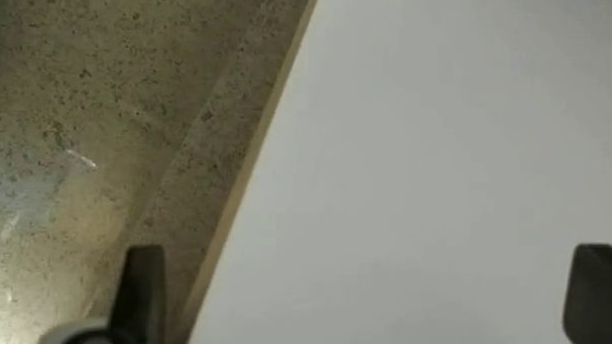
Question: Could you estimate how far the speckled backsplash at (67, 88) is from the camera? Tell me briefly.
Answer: Relative to the camera, the speckled backsplash at (67, 88) sits at a depth of 0.776 metres.

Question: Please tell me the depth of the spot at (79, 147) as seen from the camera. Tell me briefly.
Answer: From the viewpoint of this photo, the spot at (79, 147) is 0.804 metres away.

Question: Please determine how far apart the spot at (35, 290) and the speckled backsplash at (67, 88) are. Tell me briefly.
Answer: The distance of the spot at (35, 290) from the speckled backsplash at (67, 88) is about 0.262 metres.

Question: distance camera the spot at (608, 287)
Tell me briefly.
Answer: Looking through the camera, the spot at (608, 287) is about 0.151 metres away.

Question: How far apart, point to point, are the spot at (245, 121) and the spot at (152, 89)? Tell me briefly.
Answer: Between the spot at (245, 121) and the spot at (152, 89), the distance is 0.107 metres.

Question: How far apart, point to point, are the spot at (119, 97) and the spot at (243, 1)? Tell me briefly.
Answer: The spot at (243, 1) lies at a distance from the spot at (119, 97) of about 0.168 metres.

